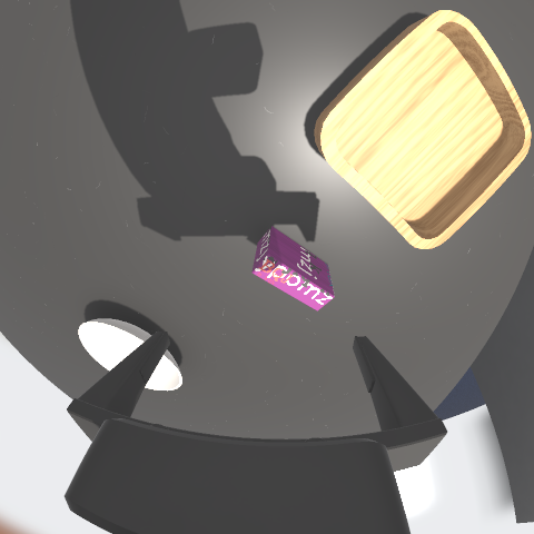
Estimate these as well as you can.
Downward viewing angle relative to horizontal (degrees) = 53
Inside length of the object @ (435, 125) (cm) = 10.6
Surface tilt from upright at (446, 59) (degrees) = 90
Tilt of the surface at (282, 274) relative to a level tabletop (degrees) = 1
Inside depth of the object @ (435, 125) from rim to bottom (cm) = 2.1
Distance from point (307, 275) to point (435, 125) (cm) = 12.0
